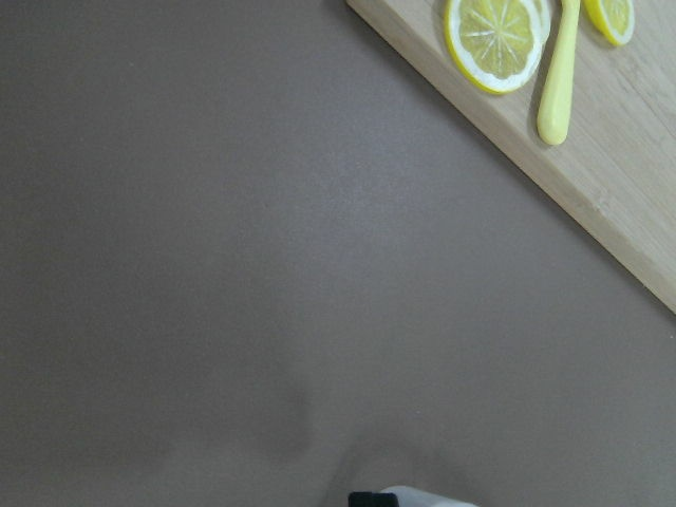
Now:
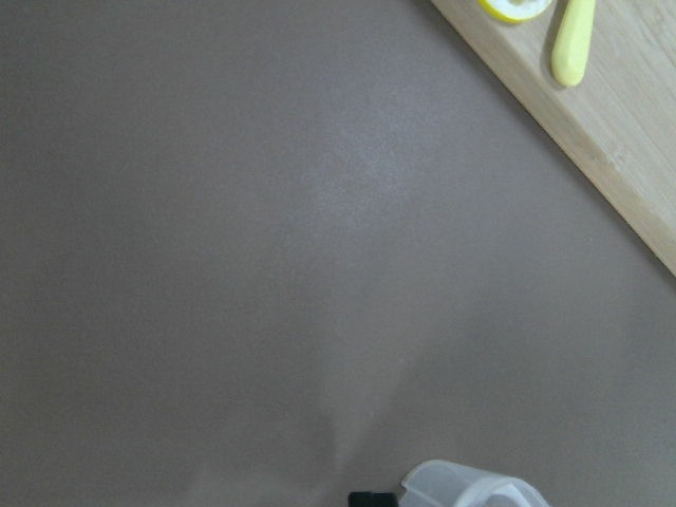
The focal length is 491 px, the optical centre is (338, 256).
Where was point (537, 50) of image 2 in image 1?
[523, 114]
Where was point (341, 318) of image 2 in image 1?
[363, 379]
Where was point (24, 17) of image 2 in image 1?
[78, 143]
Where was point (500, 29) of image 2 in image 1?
[488, 100]
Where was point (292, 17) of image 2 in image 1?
[304, 111]
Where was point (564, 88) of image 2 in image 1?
[550, 146]
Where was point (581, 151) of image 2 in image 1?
[569, 200]
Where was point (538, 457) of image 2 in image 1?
[547, 489]
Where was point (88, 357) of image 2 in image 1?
[148, 439]
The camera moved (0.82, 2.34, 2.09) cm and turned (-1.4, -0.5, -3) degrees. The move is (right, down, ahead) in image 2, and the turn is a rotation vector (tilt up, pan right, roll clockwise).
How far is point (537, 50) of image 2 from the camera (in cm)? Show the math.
In image 1: (523, 114)
Lens distortion: small
Corrected for the turn = (523, 114) rotated by (1.4, 0.5, 3) degrees = (537, 111)
Disparity in y = 111 − 50 = 61 px
Pixels from centre = 111 − 256 = -145 px
Depth = (focal length × move down − pixels from centre × move ahead) / disparity = (491 × 2.34 − (-145) × 2.09) / 61 = (1148.94 − (-303.05)) / 61 = 1451.99 / 61 = 23.8 cm
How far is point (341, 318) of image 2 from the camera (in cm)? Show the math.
In image 1: (363, 379)
Lens distortion: small
Corrected for the turn = (363, 379) rotated by (1.4, 0.5, 3) degrees = (361, 368)
Disparity in y = 368 − 318 = 50 px
Pixels from centre = 368 − 256 = 112 px
Depth = (focal length × move down − pixels from centre × move ahead) / disparity = (491 × 2.34 − 112 × 2.09) / 50 = (1148.94 − 234.08) / 50 = 914.86 / 50 = 18.3 cm
